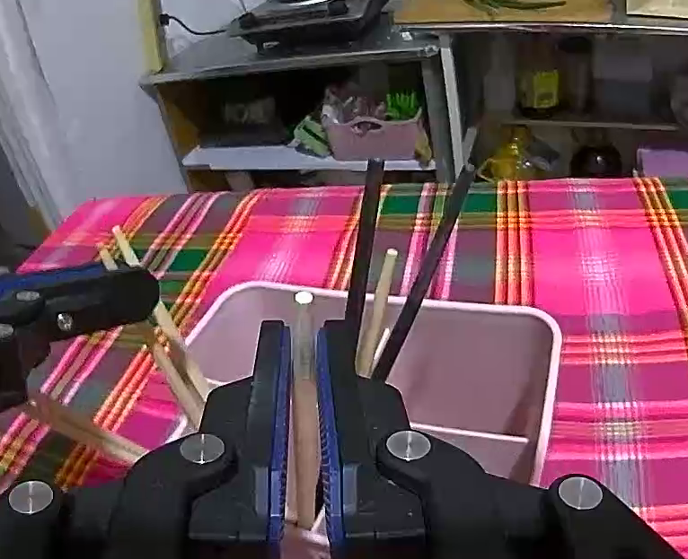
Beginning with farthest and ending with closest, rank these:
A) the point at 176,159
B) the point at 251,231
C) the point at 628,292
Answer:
1. the point at 176,159
2. the point at 251,231
3. the point at 628,292

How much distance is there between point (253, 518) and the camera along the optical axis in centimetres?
7.5

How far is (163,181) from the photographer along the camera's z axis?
1397mm

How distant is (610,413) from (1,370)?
32.2 cm

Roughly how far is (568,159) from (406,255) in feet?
3.795

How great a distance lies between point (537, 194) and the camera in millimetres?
509

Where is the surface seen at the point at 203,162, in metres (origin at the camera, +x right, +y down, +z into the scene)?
(-0.368, -0.303, 1.394)

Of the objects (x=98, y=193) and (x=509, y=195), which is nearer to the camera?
(x=509, y=195)

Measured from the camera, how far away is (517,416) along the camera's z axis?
23.7cm

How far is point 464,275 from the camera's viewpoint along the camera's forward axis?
44.3cm

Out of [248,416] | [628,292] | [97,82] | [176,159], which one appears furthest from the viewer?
[176,159]

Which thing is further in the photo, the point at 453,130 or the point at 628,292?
the point at 453,130

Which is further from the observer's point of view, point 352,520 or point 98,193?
point 98,193

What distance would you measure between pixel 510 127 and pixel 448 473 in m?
1.423

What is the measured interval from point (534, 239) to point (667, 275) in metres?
0.123

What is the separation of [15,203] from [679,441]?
2011 mm

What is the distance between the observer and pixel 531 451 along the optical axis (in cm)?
17.7

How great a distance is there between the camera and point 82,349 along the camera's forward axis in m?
0.445

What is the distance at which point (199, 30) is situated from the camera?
1.387m

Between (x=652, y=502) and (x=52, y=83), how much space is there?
121.8 centimetres

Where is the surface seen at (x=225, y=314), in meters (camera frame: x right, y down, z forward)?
(-0.053, 0.016, 0.245)

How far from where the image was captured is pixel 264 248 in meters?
0.520

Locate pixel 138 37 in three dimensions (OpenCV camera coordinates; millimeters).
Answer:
(-499, -584, 1188)
